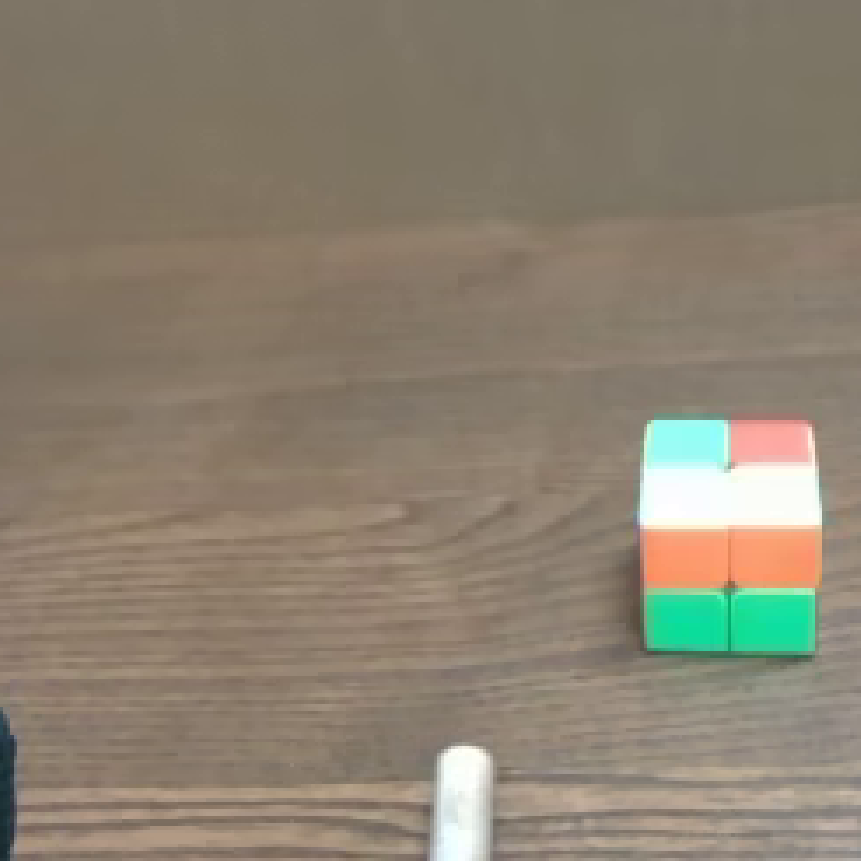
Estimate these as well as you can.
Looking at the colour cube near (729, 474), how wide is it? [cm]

roughly 4.8 centimetres

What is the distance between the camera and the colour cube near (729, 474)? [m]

roughly 0.320 metres

